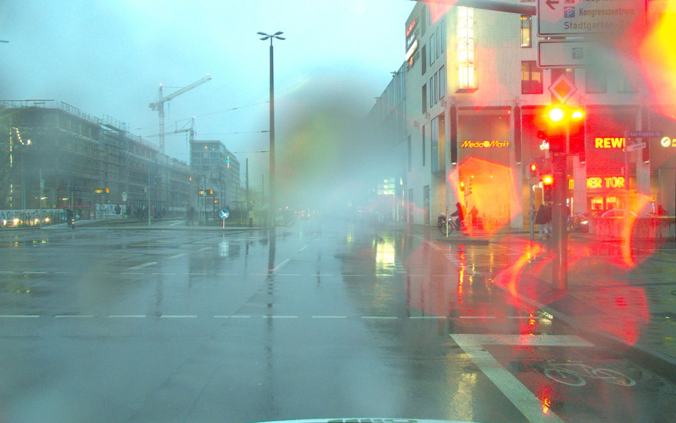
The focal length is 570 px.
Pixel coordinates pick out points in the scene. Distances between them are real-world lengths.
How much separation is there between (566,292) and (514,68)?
4.12m

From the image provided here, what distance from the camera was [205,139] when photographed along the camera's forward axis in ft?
127

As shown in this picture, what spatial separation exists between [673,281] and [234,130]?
105 feet

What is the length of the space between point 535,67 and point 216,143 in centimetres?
3084

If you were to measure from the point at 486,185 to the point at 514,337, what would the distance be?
46039mm

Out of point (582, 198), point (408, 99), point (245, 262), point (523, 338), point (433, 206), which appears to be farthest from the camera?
point (408, 99)

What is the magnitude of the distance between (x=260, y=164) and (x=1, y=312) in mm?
31943

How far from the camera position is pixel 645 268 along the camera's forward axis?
1324 cm

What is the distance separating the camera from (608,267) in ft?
44.9

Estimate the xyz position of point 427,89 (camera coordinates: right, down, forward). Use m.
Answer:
(7.78, -10.48, 52.50)

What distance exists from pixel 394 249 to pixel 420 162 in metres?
8.68

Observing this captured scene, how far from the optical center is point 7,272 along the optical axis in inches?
489

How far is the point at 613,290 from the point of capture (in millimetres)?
10316

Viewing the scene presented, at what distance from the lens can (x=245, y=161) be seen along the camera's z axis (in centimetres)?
3942

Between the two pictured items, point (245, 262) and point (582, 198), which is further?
point (582, 198)

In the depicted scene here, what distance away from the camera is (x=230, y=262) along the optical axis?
39.0 m

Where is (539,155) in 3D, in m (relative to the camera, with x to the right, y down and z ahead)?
(3.77, -0.96, 10.92)

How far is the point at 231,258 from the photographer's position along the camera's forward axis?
128 feet

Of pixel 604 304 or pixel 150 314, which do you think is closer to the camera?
pixel 150 314

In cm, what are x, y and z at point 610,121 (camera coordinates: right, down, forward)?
(2286, -703, 4864)

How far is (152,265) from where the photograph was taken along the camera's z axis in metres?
14.6

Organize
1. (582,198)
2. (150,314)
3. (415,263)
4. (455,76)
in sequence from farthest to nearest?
(415,263) → (582,198) → (455,76) → (150,314)

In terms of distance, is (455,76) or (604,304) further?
(455,76)
